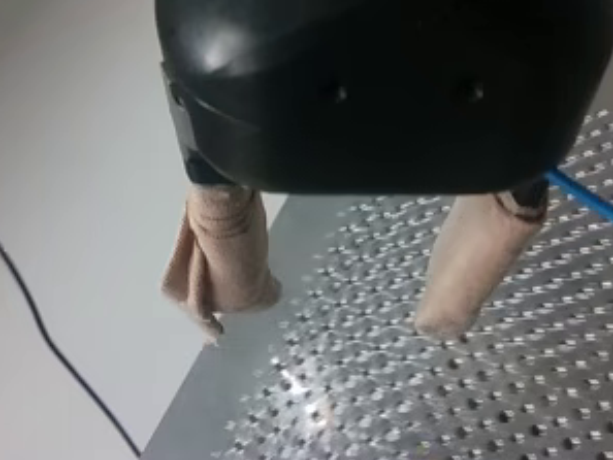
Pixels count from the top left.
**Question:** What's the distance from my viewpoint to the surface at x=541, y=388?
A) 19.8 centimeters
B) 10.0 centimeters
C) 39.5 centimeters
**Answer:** C

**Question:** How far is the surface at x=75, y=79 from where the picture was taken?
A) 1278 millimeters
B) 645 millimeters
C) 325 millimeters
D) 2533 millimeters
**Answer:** B

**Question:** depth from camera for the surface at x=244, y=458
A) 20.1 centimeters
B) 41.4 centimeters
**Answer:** B

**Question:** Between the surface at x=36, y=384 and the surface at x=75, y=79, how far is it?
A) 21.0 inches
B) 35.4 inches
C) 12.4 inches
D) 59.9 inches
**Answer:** C

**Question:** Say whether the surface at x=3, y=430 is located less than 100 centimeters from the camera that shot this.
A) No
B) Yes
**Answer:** B

